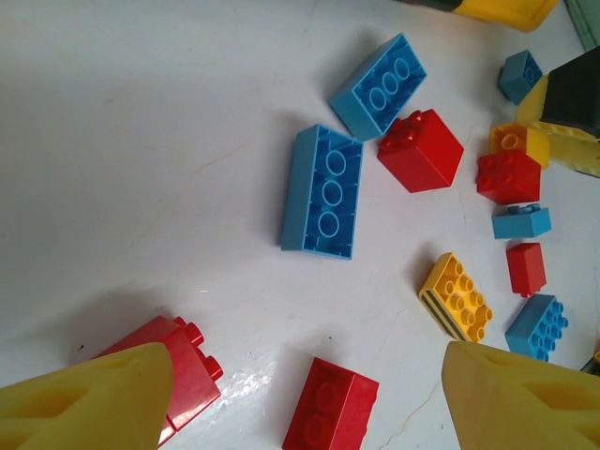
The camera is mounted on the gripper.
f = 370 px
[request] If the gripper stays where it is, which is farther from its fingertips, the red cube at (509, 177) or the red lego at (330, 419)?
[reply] the red cube
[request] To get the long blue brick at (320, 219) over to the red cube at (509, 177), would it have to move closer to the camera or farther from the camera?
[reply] farther
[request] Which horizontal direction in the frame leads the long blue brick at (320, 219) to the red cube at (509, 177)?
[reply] right
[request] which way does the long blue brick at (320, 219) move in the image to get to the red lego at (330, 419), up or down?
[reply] down
